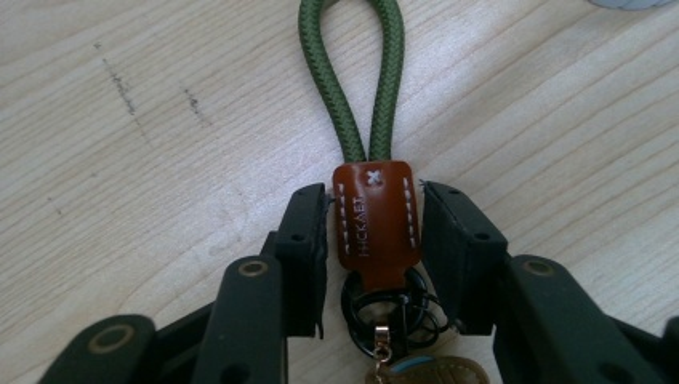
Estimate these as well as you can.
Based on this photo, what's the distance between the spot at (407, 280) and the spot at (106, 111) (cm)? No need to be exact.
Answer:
Close to 12 centimetres.
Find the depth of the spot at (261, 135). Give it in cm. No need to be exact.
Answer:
12 centimetres.
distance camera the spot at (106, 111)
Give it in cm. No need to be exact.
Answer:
I'd estimate 12 centimetres.
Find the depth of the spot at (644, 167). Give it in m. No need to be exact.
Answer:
Roughly 0.11 metres.
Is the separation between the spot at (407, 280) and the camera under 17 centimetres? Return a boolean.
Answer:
True
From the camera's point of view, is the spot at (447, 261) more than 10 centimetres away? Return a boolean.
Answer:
False
